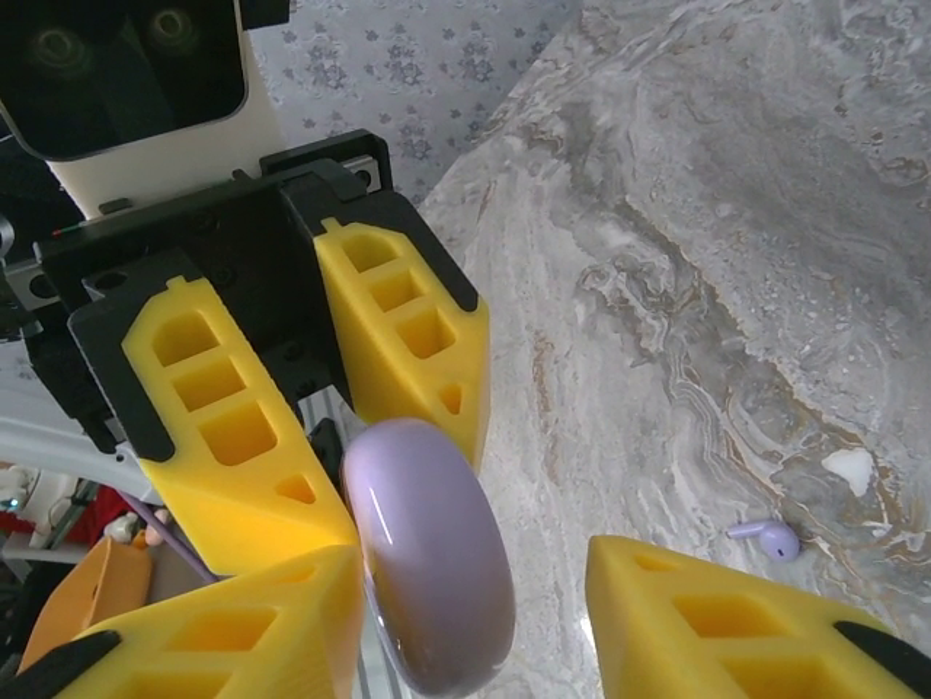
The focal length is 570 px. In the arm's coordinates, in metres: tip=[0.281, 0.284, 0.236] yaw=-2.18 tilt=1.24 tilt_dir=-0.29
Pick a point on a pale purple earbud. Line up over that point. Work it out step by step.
Pale purple earbud: at (780, 545)
Spot straight below the gripper: (473, 565)
Error right in the image ≈ -0.002 m
Error up in the image ≈ 0.057 m
Image right, in the arm's axes = (cos(yaw), sin(yaw)) = (cos(-2.18), sin(-2.18)) = (-0.572, -0.820)
Image up, in the arm's axes = (-sin(yaw), cos(yaw)) = (0.820, -0.572)
Move = error right × image right + error up × image up = -0.002 × (-0.572, -0.820) + 0.057 × (0.820, -0.572) = (0.048, -0.031) m
New position = tip + move = (0.281, 0.284) + (0.048, -0.031) = (0.329, 0.253) m
Distance to move = √(0.048² + (-0.031)²) = 0.057 m
Lined up before moving (within 0.02 m)? 0.057 ≥ 0.02, so no
